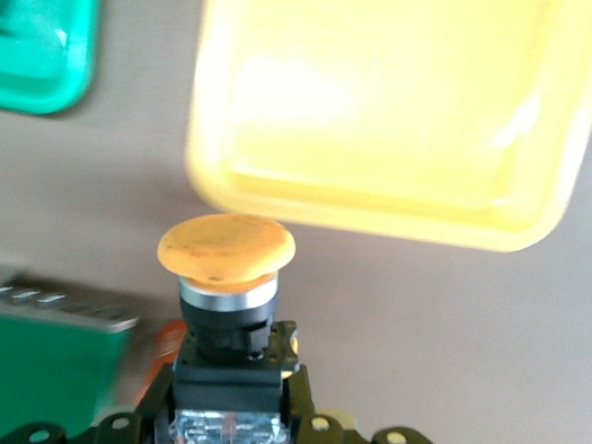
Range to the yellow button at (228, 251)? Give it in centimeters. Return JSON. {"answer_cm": 12.7}
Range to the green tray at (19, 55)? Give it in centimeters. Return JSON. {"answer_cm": 27.0}
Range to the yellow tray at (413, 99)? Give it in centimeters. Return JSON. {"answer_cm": 30.6}
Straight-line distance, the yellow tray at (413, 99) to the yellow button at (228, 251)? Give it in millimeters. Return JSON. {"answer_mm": 235}
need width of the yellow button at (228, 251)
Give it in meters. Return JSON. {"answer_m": 0.040}
